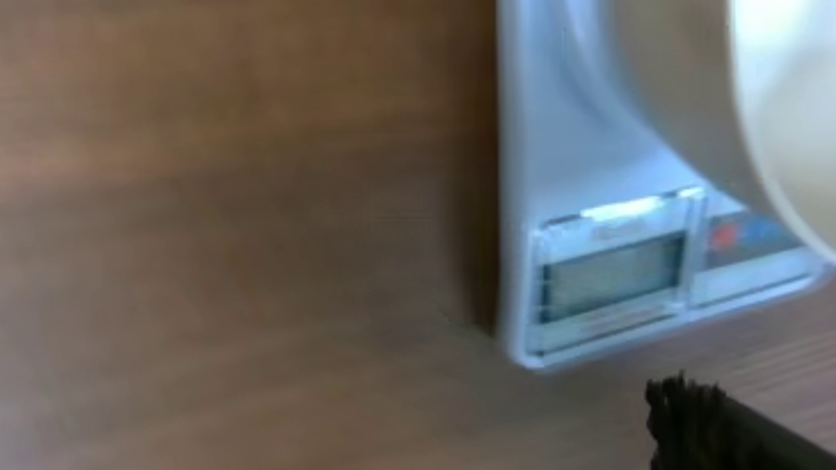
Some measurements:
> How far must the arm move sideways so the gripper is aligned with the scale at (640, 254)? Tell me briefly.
About 11.3 centimeters right, I think.
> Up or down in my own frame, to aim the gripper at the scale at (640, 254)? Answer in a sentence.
Move the gripper down.
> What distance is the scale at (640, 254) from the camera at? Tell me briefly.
26.5 centimeters, roughly.
